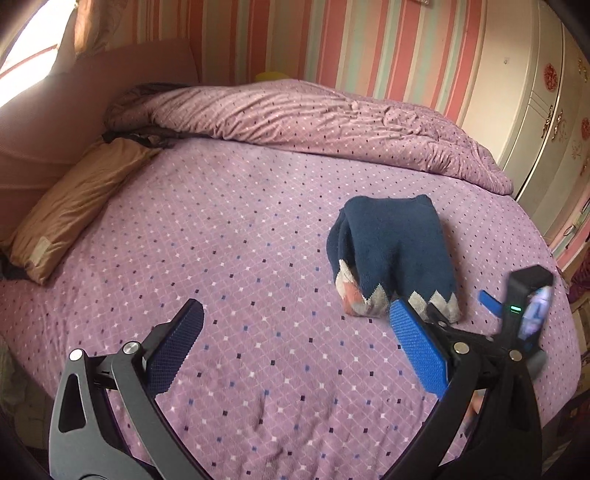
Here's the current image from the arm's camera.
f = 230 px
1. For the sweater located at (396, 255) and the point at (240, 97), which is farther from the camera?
point at (240, 97)
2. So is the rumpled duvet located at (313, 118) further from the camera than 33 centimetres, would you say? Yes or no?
yes
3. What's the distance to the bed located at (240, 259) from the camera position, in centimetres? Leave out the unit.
44.5
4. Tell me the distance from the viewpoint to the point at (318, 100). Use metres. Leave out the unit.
0.800
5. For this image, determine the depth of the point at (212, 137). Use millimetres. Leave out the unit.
817
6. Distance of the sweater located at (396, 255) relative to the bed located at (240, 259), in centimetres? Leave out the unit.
29.9
